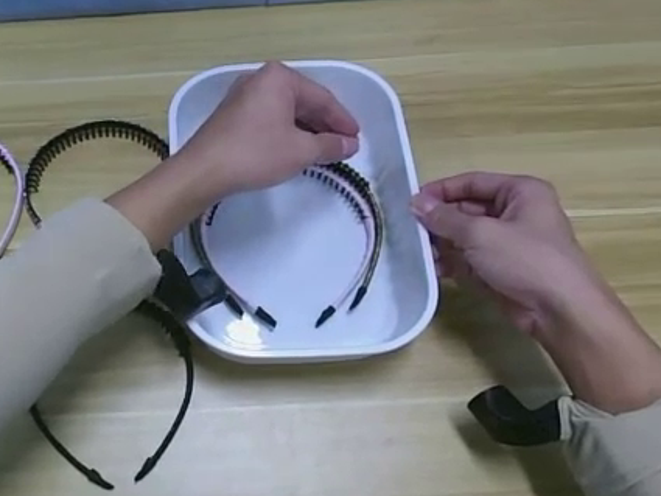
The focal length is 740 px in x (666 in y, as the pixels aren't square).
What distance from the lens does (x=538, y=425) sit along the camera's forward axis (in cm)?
46.0

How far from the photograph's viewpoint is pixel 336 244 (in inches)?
22.16

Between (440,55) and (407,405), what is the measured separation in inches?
12.98

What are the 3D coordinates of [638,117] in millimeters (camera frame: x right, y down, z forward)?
(233, -113, 652)

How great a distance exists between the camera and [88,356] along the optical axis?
0.50 m

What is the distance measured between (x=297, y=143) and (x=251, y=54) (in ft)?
0.72

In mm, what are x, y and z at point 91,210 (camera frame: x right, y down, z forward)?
(-123, -22, 372)

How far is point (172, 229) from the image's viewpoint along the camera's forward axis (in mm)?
404

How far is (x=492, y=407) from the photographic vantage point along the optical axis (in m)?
0.48

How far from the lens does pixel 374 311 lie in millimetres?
537

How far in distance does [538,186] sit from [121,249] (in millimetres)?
259

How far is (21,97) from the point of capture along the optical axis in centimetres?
57.9

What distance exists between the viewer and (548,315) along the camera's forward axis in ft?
1.49

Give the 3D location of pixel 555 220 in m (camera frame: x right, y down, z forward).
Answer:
(0.127, -0.017, 0.471)

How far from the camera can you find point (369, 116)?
1.935 feet
